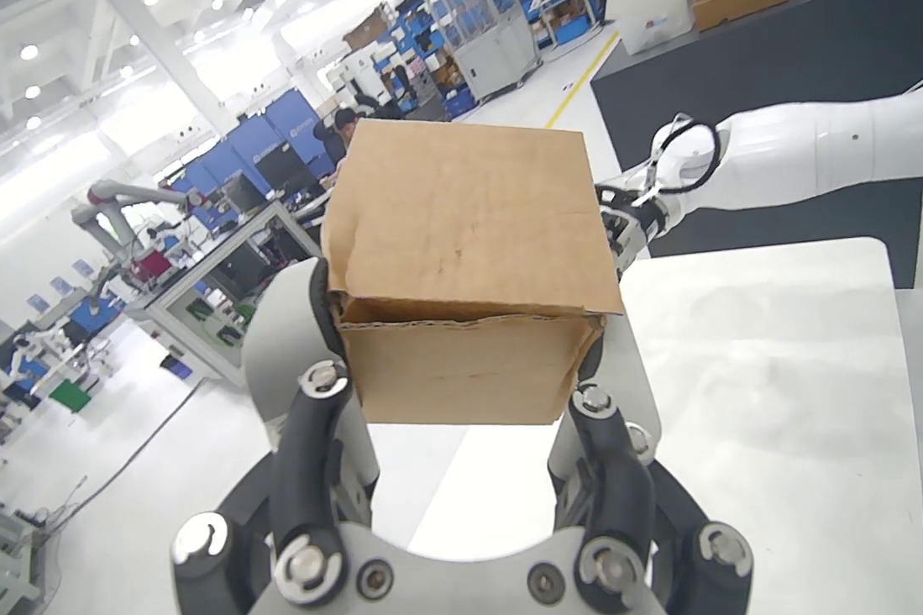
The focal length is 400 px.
[request] the carton broader than 170 millimetres
Write 1 for yes and 0 for no.
[reply] 0
